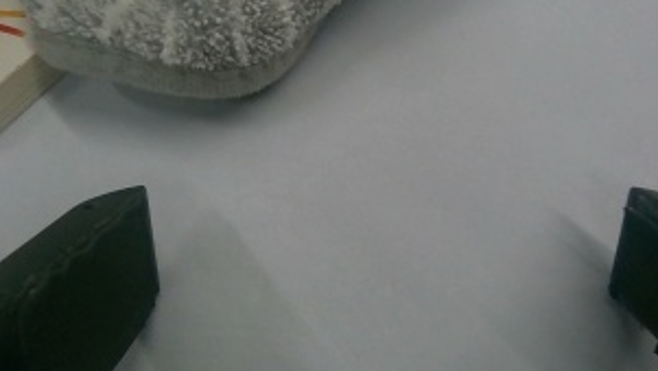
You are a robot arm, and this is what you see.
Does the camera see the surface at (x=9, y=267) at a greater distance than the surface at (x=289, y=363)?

No

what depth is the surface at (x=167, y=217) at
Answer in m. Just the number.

0.101

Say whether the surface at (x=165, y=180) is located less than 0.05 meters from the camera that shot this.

No

